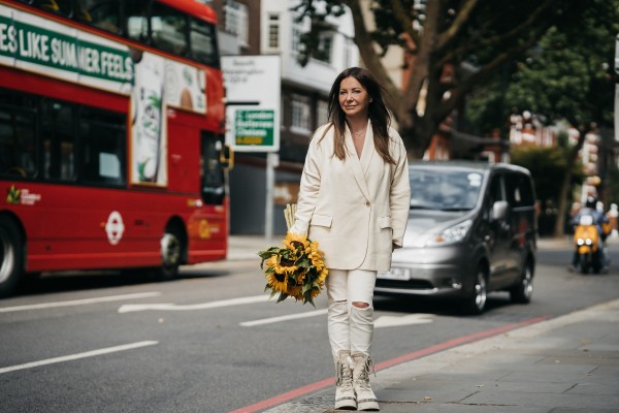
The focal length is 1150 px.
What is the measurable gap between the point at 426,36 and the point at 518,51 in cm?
235

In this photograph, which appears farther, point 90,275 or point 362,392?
point 90,275

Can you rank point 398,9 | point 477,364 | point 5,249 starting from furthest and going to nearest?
point 398,9 > point 5,249 > point 477,364

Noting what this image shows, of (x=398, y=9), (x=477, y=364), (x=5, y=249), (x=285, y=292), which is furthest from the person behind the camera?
(x=398, y=9)

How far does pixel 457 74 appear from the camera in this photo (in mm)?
39500

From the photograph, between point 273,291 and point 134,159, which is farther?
point 134,159

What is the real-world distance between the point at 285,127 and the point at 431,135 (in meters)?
19.2

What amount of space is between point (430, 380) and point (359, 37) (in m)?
18.9

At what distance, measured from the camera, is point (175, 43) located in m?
18.8

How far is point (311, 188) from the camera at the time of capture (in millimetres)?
6324

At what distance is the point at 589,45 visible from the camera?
44.2 metres

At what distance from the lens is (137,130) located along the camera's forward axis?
17.5m

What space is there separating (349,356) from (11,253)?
8.97 m

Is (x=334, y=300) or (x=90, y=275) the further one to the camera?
(x=90, y=275)

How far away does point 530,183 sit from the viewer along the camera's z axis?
1656 centimetres

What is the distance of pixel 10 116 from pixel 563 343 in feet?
24.8

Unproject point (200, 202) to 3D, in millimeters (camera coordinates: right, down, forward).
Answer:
(-1892, -63, 19906)

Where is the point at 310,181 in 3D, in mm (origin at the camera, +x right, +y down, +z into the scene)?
(3, -139, 6316)

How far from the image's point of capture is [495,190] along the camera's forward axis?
1488cm

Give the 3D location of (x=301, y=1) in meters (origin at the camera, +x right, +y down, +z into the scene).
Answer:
(-0.18, -4.83, 27.03)

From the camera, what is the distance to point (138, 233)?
17.6 meters

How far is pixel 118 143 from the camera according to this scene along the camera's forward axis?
17.0 m

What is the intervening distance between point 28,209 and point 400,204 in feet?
29.9
